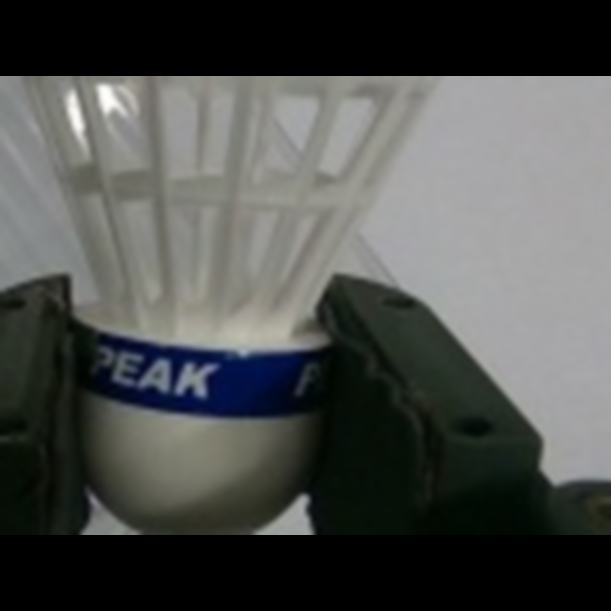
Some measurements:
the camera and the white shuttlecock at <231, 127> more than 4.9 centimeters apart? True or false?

true

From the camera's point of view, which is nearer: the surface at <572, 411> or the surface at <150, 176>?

surface at <150, 176>

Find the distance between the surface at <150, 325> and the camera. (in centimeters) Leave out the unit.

9.1

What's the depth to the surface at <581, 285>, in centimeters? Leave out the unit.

34.1

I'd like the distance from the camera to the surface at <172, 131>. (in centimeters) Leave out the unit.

8.2

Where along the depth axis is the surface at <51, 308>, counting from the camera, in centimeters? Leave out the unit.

10.0

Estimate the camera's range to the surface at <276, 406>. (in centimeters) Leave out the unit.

9.4

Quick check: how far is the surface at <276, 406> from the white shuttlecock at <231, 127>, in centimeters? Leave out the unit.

2.8

